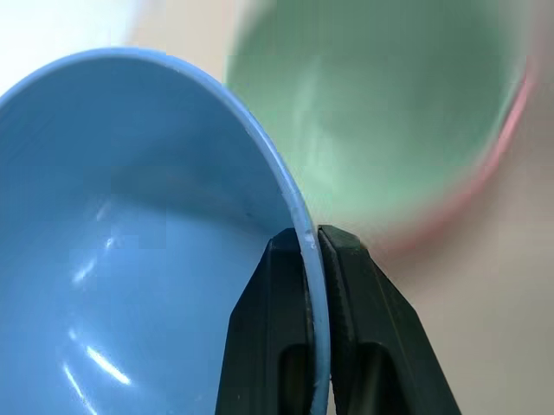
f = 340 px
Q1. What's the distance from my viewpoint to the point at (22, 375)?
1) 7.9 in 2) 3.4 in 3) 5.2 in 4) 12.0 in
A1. 3

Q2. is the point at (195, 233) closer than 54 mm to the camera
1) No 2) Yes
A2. 1

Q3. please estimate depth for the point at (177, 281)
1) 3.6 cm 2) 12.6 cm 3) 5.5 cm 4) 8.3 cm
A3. 2

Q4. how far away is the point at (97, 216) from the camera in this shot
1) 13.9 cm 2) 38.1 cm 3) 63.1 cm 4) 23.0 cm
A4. 1

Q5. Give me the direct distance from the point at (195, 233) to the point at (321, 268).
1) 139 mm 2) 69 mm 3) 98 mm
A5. 2

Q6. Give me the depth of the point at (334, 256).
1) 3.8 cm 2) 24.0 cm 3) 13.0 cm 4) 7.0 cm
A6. 4

